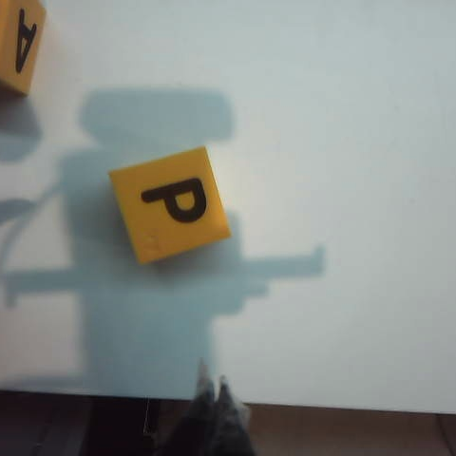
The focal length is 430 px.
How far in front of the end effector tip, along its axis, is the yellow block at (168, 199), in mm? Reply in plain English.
Ignoring sideways offset, the yellow block at (168, 199) is ahead of the fingertips along the gripper's axis by 133 mm.
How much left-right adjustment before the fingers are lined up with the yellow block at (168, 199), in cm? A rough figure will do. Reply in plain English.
In the left-right direction, the yellow block at (168, 199) is displaced from the claw by 4 cm left.
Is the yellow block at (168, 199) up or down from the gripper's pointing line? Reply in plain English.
In the tool frame, the vertical direction toward the yellow block at (168, 199) is down.
